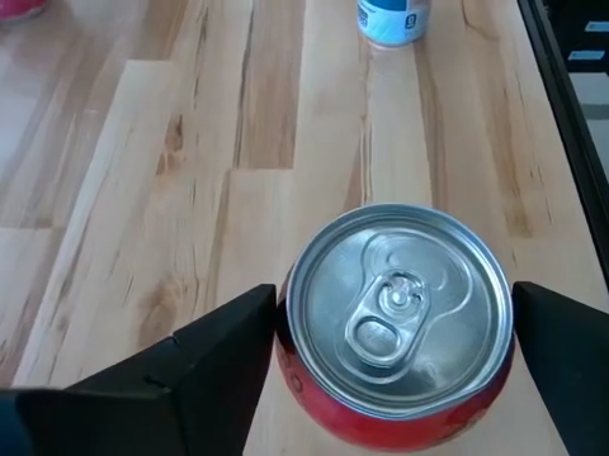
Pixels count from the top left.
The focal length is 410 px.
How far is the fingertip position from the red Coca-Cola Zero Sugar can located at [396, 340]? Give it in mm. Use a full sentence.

The red Coca-Cola Zero Sugar can located at [396, 340] is located 13 mm from the end effector's fingertips.

